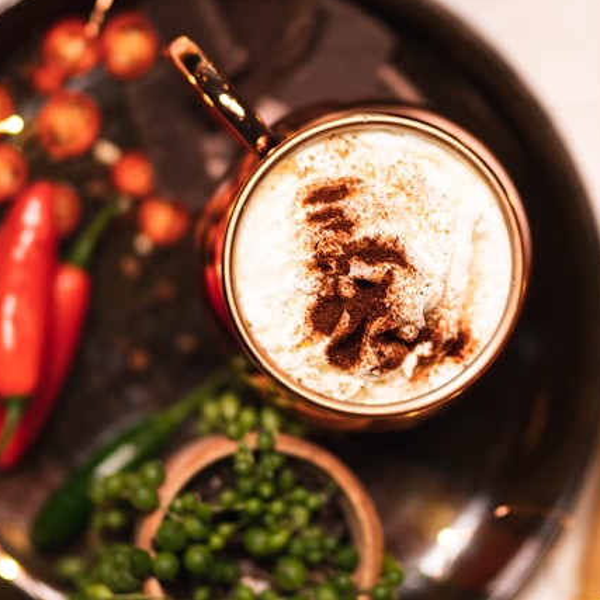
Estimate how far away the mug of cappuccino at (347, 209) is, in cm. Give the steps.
Opposite edges: (176, 38), (467, 390)
Physical size ≈ 12.9 cm
Size in the image = √((467 - 176)² + (390 - 38)²) = 457 px
Focal length ≈ 2010 px
Distance = focal length × physical size / size in the image = 2010 × 12.9 / 457 = 56.7 cm
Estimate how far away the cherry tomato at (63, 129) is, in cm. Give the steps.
Opposite edges: (66, 90), (66, 160)
Physical size ≈ 2.2 cm
Size in the image = 160 - 90 = 70 px
Distance = focal length × physical size / size in the image = 2010 × 2.2 / 70 = 63.2 cm
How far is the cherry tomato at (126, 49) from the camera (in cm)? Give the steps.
Opposite edges: (129, 11), (129, 79)
Physical size ≈ 2.1 cm
Size in the image = 79 - 11 = 68 px
Distance = focal length × physical size / size in the image = 2010 × 2.1 / 68 = 62.1 cm
